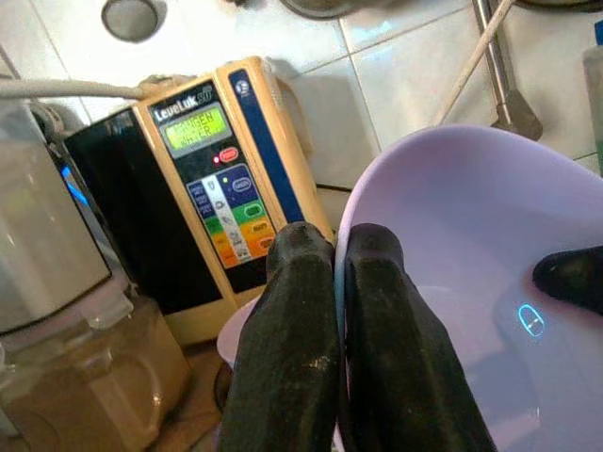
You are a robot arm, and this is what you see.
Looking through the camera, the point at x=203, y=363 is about 431 millimetres away.
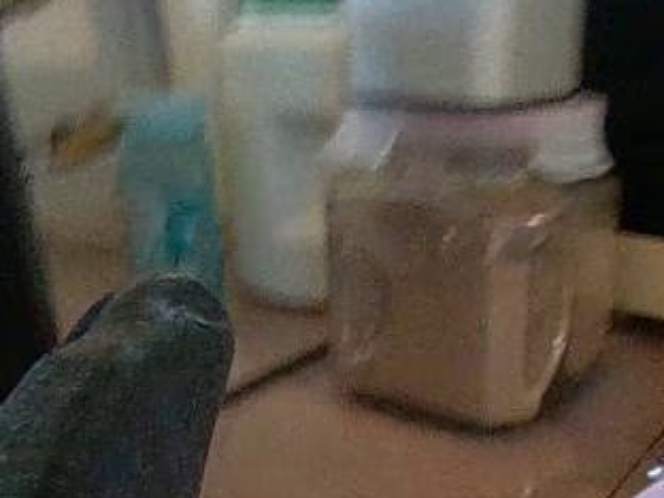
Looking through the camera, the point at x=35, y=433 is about 70 millimetres away.
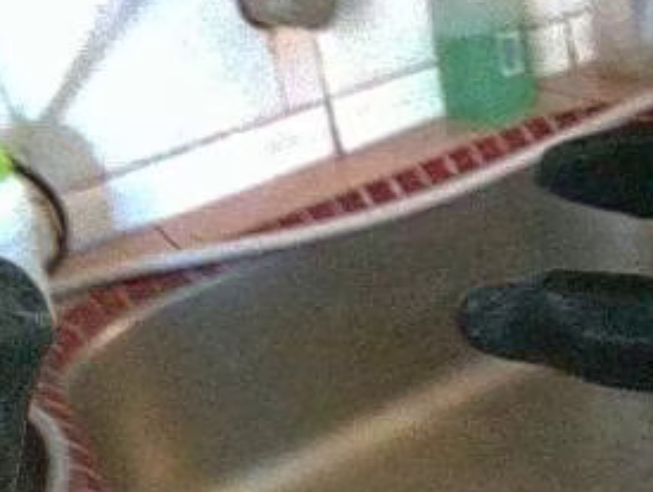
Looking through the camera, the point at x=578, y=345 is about 222 millimetres away.
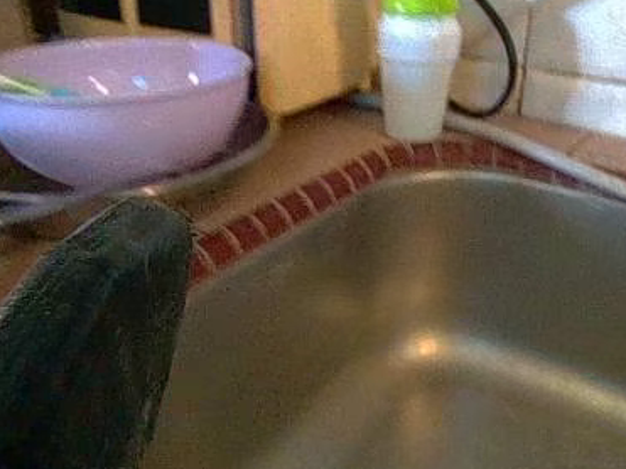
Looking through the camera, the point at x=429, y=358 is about 454 millimetres away.
